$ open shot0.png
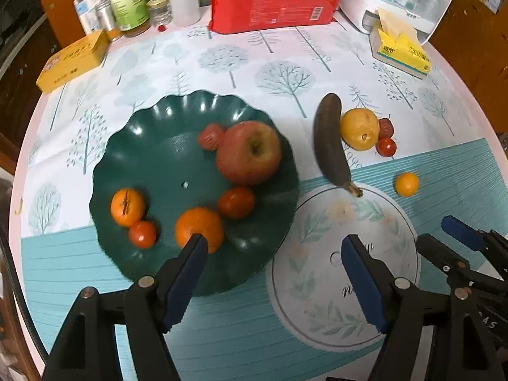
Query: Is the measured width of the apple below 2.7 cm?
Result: nope
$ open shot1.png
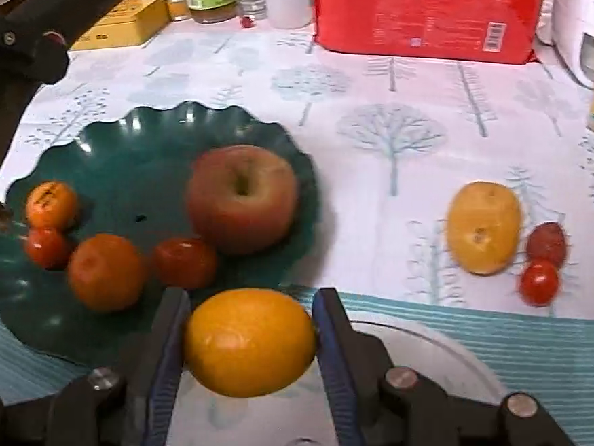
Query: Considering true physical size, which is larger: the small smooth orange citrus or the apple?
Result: the apple
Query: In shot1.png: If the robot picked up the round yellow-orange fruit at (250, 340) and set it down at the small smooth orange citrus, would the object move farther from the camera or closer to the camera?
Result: farther
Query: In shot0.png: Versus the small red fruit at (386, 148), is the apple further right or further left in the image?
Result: left
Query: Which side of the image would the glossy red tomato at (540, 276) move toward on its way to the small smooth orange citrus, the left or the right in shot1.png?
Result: left
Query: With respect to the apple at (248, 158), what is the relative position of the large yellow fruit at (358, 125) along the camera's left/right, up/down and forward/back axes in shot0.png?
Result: 12.7 cm to the right, 4.7 cm up and 4.9 cm forward
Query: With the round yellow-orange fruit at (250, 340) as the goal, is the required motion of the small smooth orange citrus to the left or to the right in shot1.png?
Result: right
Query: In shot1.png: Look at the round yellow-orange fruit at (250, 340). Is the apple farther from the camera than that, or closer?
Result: farther
